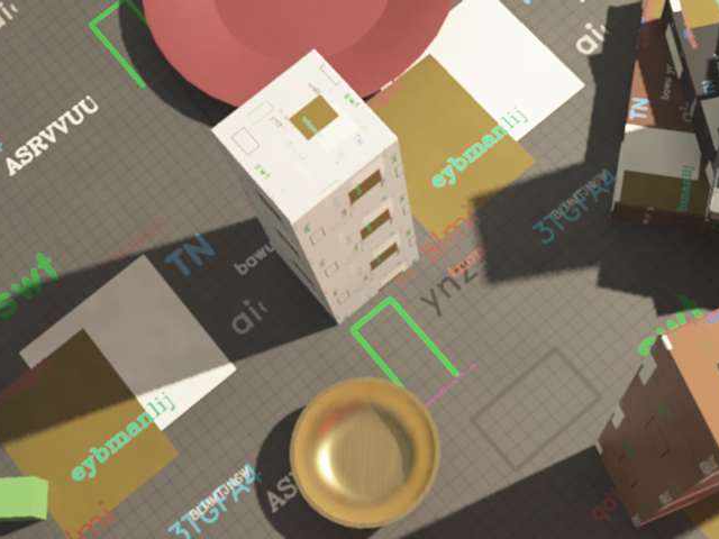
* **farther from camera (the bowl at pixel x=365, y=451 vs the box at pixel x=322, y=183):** The bowl.
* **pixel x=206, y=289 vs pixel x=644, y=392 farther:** Pixel x=206, y=289.
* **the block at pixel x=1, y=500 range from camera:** 0.718 m.
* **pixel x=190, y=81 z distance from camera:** 0.796 m.
